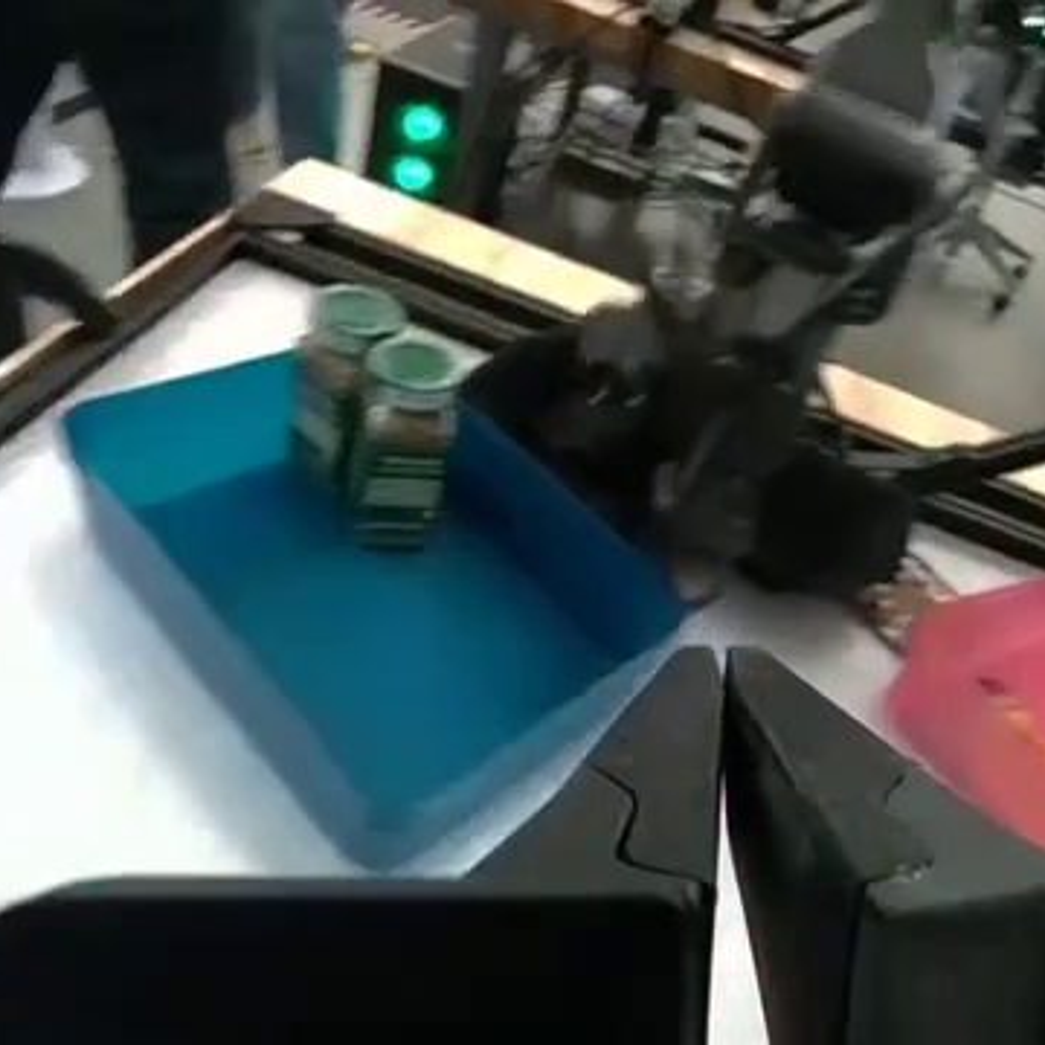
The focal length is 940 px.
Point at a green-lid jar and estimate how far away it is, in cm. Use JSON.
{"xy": [358, 317], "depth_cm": 46.7}
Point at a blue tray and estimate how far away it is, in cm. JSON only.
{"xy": [410, 669], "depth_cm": 46.0}
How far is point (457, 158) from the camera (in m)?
1.96
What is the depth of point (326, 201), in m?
0.75
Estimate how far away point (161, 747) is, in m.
0.39
